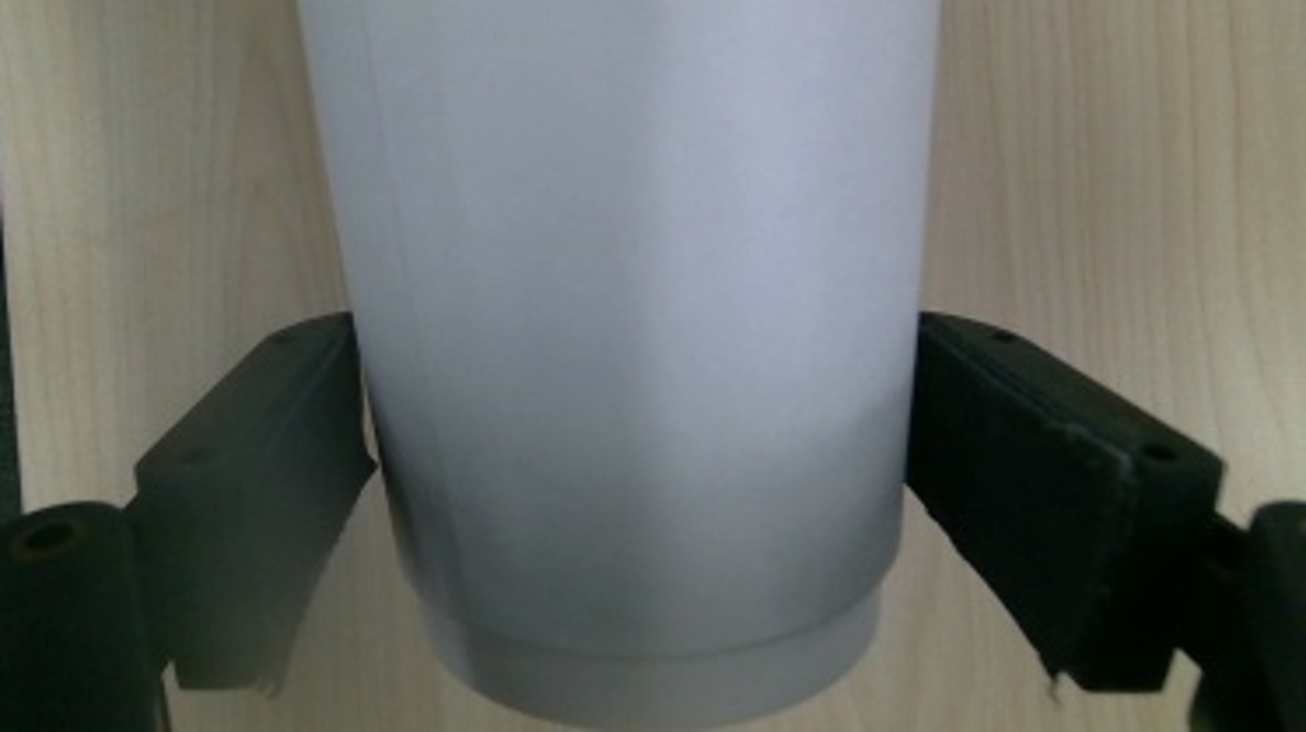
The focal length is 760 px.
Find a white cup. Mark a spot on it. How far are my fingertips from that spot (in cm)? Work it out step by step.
Where the fingertips would meet: at (622, 369), depth ≈ 11.2 cm
White cup: at (621, 68), depth ≈ 5.7 cm
Ahead = object depth - fingertip depth = 5.7 - 11.2 = -5.5 cm
Right of the fingertips ≈ -0.4 cm
Down from the fingertips ≈ -2.7 cm
Straight-line distance = √(ahead² + right² + down²) = √((-5.5)² + (-0.4)² + (-2.7)²) = 6.1 cm
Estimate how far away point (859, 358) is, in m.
0.072
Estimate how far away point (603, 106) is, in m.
0.058
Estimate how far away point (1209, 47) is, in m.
0.236
